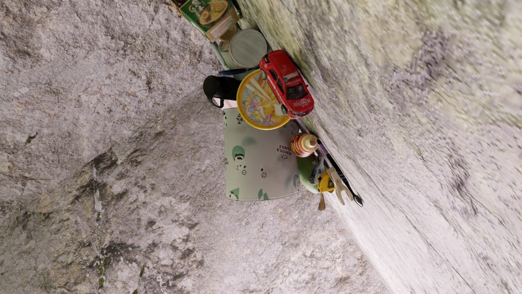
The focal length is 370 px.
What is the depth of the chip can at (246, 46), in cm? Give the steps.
Edge pixels: (248, 28), (248, 68)
Real size across the view ~ 8.6 cm
Size in pixels = 68 - 28 = 40 px
Depth = focal length * real size / size in pixels = 370 * 8.6 / 40 = 79.5 cm
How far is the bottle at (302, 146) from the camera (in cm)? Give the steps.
Edge pixels: (289, 144), (318, 144)
Real size across the view ~ 7.3 cm
Size in pixels = 318 - 289 = 29 px
Depth = focal length * real size / size in pixels = 370 * 7.3 / 29 = 93.1 cm
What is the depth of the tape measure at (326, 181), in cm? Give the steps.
Edge pixels: (326, 171), (326, 191)
Real size across the view ~ 5.5 cm
Size in pixels = 191 - 171 = 20 px
Depth = focal length * real size / size in pixels = 370 * 5.5 / 20 = 101.8 cm
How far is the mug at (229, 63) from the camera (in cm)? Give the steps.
Edge pixels: (210, 42), (252, 71)
Real size across the view ~ 14.0 cm
Size in pixels = sqrt((252 - 210)**2 + (71 - 42)**2) = 51 px
Depth = focal length * real size / size in pixels = 370 * 14.0 / 51 = 101.6 cm
